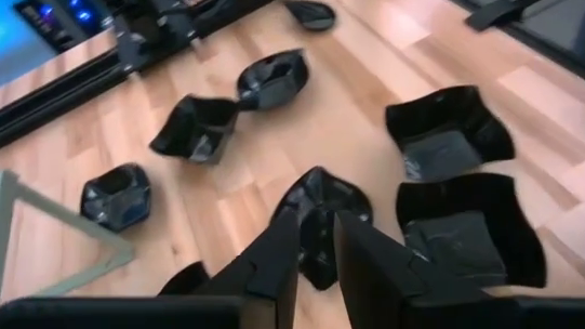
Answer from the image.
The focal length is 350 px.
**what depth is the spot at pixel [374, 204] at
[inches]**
12.5

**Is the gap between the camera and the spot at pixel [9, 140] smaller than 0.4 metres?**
no

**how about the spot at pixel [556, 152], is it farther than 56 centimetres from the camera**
no

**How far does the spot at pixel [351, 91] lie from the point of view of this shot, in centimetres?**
40.3

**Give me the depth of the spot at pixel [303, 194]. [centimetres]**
31.5

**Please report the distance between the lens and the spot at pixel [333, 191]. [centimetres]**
31.1

